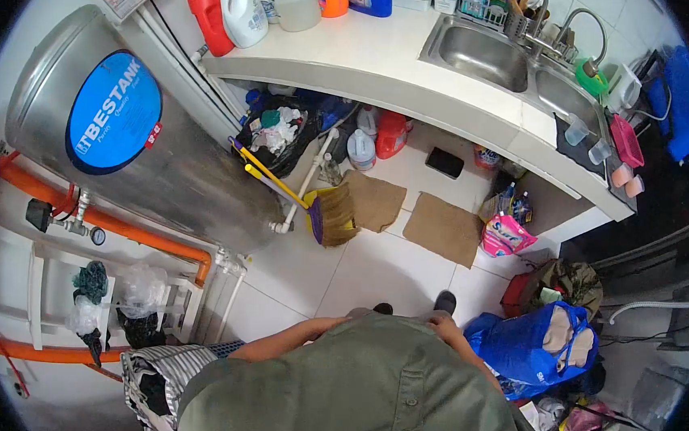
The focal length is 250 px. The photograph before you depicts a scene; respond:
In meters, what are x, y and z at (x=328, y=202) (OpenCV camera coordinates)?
(-0.088, -0.068, 1.335)

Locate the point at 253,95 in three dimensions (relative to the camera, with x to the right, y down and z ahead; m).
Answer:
(-0.476, -0.625, 1.126)

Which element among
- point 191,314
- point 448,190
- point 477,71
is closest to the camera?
point 477,71

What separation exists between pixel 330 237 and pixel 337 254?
0.097m

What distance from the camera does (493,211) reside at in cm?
114.7

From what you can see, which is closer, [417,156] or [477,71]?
[477,71]

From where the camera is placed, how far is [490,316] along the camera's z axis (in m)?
1.011

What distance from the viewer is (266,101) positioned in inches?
44.45

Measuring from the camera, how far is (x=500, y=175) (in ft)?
4.120

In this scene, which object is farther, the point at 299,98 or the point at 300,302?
the point at 300,302

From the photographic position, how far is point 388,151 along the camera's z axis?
1.352m

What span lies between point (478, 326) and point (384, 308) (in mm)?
495

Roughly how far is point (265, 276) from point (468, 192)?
1240mm

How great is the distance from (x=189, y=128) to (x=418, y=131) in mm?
1201

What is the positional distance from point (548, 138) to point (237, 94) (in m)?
1.372

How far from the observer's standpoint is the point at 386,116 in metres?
1.210

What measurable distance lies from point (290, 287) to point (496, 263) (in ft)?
3.676

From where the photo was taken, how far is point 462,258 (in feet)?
3.922

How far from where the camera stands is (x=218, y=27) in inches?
22.63

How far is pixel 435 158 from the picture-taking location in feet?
4.457

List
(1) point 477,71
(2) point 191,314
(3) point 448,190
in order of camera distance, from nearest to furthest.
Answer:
1. (1) point 477,71
2. (2) point 191,314
3. (3) point 448,190

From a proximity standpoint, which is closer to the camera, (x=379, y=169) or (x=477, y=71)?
(x=477, y=71)

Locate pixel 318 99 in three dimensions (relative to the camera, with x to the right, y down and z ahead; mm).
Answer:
(-123, -542, 1073)
